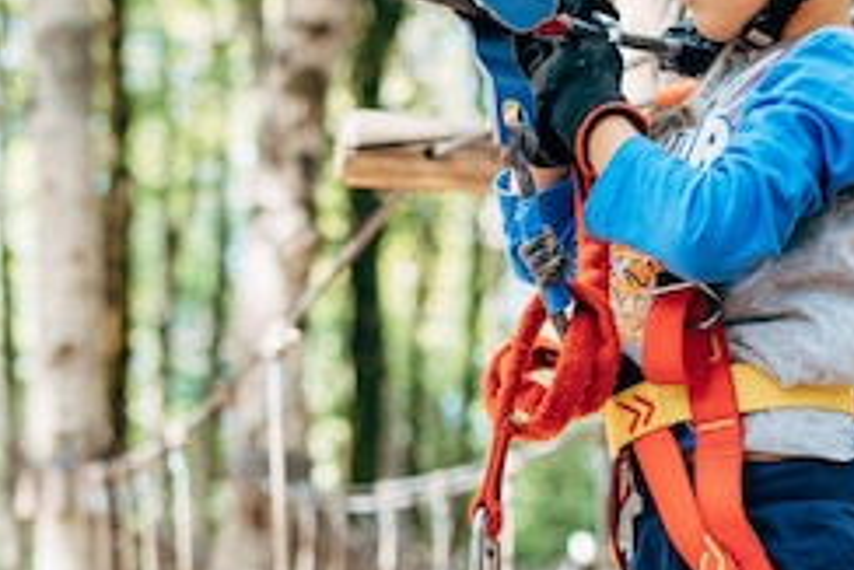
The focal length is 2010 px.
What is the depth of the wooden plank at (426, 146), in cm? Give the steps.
Edges: (335, 146), (499, 166)
Physical size ≈ 19.2 cm
Size in pixels = sqrt((499 - 335)^2 + (166 - 146)^2) = 165 px
Distance from the camera = focal length * physical size / size in pixels = 2010 * 19.2 / 165 = 233.9 cm
